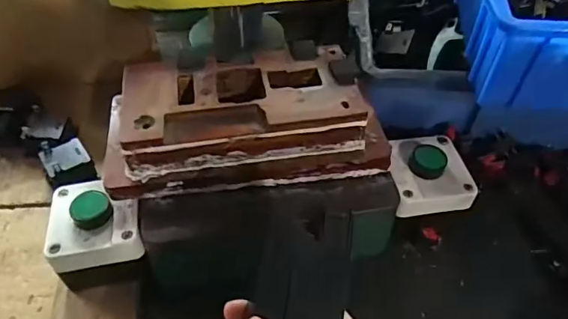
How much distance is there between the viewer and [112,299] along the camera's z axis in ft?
1.24

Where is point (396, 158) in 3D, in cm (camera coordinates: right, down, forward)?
(9.3, -0.1, 40.6)

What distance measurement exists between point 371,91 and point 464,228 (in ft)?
0.47

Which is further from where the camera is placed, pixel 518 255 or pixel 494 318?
pixel 518 255

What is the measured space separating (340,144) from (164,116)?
0.436 feet

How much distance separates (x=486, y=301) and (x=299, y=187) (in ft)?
0.57

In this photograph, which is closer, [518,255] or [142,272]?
[142,272]

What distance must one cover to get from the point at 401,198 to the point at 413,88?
0.350ft

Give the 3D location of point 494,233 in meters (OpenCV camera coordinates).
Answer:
(0.185, 0.065, 0.427)

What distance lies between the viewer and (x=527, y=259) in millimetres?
406

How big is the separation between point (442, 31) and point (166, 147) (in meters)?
0.33

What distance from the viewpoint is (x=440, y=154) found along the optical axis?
0.40m

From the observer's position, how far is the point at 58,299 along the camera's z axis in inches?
14.85

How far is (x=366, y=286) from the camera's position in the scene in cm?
38.5

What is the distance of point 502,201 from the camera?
17.44 inches

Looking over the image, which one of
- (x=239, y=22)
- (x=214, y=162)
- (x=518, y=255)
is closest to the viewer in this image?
(x=214, y=162)

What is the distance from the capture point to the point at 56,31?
49.6 cm

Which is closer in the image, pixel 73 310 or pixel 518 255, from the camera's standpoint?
pixel 73 310

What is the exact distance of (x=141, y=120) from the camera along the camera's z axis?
34.9 cm

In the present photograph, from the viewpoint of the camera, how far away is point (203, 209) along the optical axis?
36.5 centimetres

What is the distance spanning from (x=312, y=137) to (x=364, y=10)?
0.603 ft

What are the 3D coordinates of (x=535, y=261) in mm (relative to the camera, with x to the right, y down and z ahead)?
(208, 85, 403)

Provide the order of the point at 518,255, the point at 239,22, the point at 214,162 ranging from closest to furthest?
the point at 214,162 < the point at 518,255 < the point at 239,22
